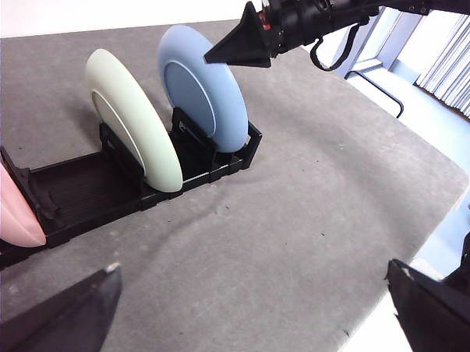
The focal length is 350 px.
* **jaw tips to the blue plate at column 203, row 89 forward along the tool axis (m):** 0.370
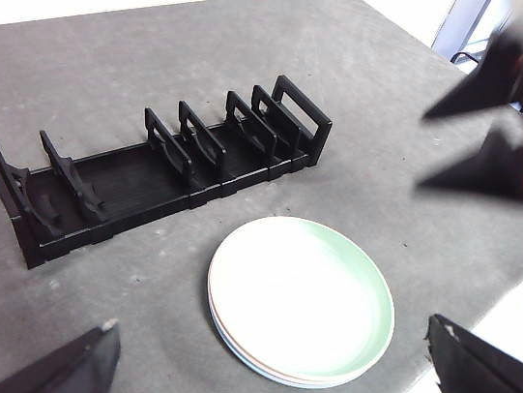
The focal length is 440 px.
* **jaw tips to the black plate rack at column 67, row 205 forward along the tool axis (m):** 0.372
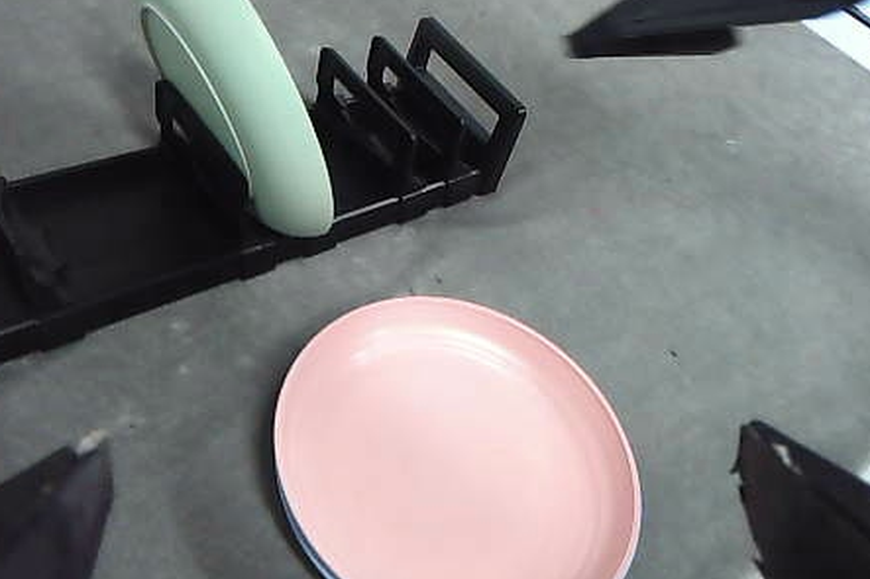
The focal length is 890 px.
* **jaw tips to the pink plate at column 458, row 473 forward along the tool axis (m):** 0.308
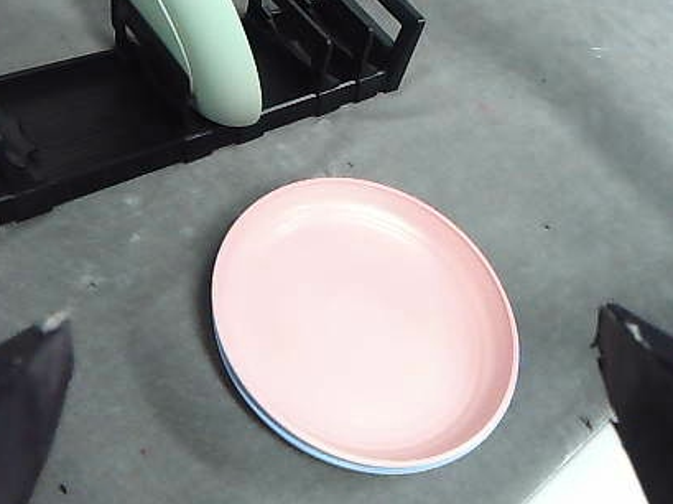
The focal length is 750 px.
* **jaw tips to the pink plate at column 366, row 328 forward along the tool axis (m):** 0.310
